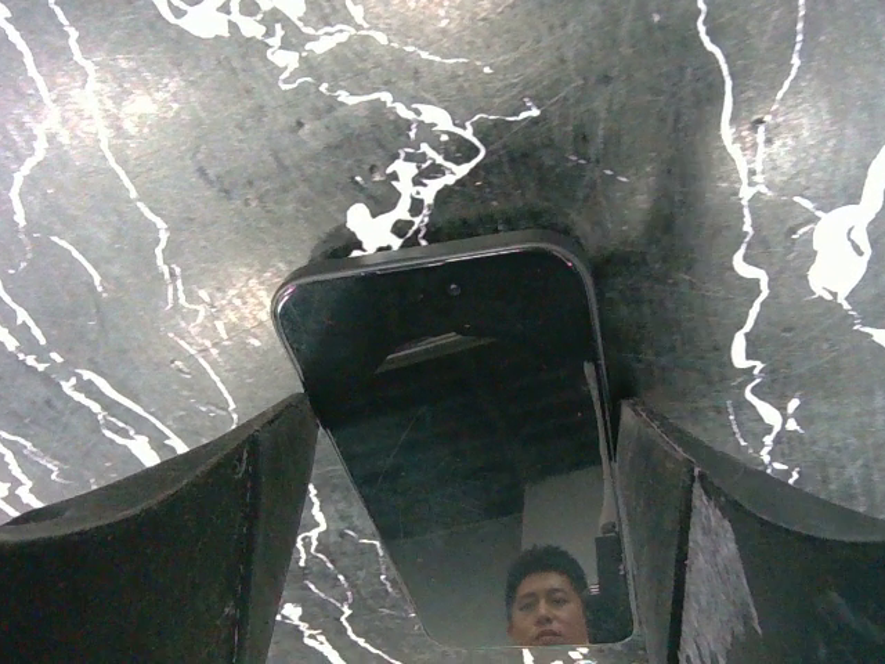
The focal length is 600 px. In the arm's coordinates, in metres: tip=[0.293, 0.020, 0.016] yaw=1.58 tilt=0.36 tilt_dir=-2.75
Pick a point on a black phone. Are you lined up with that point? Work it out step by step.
Black phone: at (448, 360)
Spot straight below the gripper: (464, 409)
Offset right in the picture ≈ -0.002 m
Offset up in the picture ≈ 0.019 m
Picture right, in the arm's axes = (cos(yaw), sin(yaw)) = (cos(1.58), sin(1.58)) = (-0.009, 1.000)
Picture up, in the arm's axes = (-sin(yaw), cos(yaw)) = (-1.000, -0.009)
Move = offset right · picture right + offset up · picture up = -0.002 · (-0.009, 1.000) + 0.019 · (-1.000, -0.009) = (-0.019, -0.002) m
Goal = tip + move = (0.293, 0.020) + (-0.019, -0.002) = (0.274, 0.018) m
Length of the move = √((-0.019)² + (-0.002)²) = 0.019 m
Lined up (within 0.02 m)? 0.019 < 0.02, so yes
